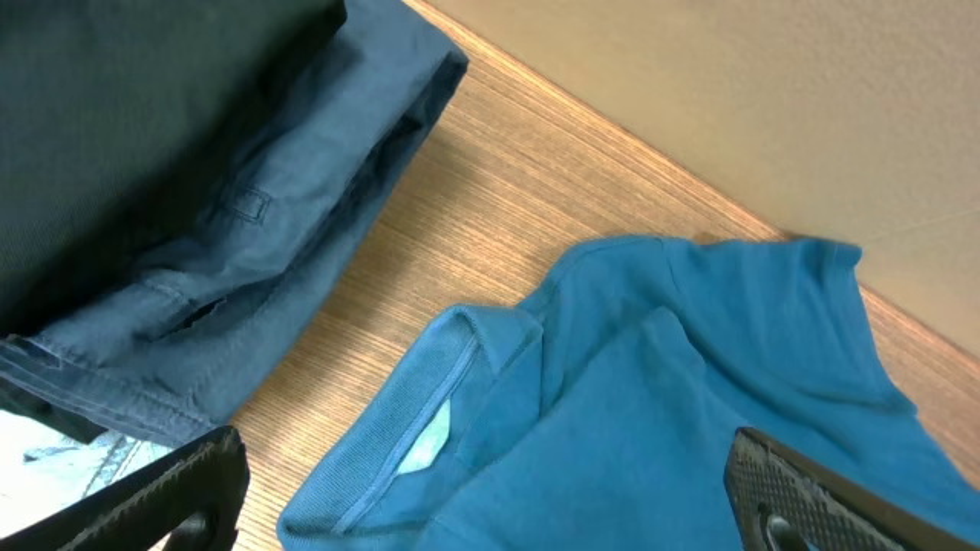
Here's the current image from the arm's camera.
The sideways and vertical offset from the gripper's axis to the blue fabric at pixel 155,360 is 0.138 metres to the left and 0.049 metres down.
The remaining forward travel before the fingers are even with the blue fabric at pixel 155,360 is 0.097 metres.
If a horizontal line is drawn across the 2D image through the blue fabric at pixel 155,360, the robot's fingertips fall below it.
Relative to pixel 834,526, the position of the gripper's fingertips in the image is higher.
